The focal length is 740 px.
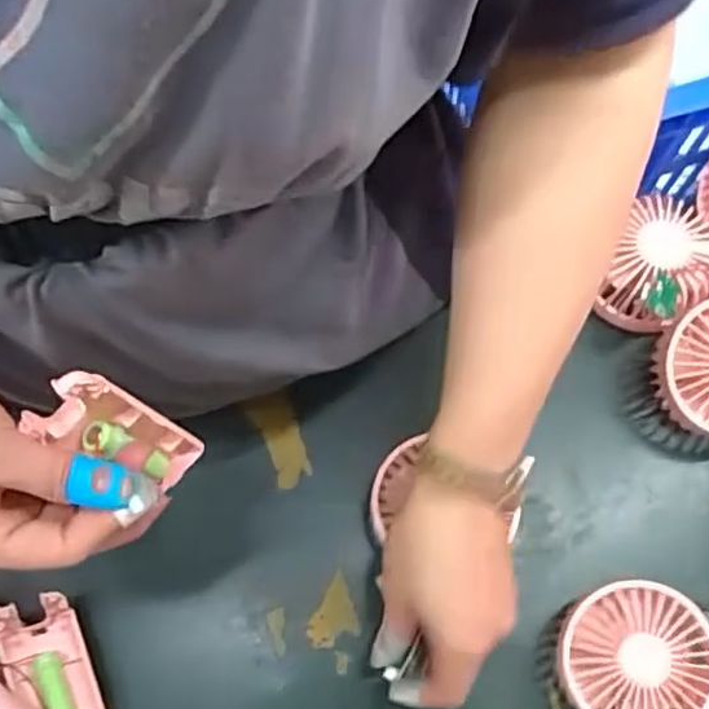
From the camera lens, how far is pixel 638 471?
496 millimetres

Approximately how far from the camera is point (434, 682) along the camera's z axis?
0.374 meters

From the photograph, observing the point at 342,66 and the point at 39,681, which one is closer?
the point at 342,66

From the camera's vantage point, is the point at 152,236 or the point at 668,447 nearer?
the point at 152,236

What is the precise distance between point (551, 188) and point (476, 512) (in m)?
0.152

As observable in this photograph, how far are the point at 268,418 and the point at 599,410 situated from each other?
0.222 m

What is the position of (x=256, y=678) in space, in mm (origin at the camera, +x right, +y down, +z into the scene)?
(-62, 205, 443)

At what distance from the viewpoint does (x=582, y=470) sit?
489 millimetres

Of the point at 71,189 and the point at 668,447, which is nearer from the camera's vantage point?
the point at 71,189

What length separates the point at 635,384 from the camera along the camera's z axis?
1.698 ft

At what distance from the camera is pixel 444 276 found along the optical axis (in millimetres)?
475

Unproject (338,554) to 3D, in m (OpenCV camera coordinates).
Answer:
(-0.011, 0.132, 0.471)

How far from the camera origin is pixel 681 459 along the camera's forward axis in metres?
0.502

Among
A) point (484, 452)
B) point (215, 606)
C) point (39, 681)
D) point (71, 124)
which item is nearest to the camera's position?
point (71, 124)

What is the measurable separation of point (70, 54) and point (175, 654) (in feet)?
1.221

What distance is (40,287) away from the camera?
0.952ft

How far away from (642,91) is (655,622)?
28.3 cm

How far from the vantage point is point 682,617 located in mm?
416

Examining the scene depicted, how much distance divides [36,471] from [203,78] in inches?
6.38

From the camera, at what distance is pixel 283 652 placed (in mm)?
447

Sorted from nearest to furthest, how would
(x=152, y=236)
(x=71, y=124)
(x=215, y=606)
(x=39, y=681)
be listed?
(x=71, y=124), (x=152, y=236), (x=39, y=681), (x=215, y=606)

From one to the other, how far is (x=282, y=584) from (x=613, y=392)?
0.259 m

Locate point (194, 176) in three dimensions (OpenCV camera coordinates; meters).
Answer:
(-0.049, -0.052, 0.233)
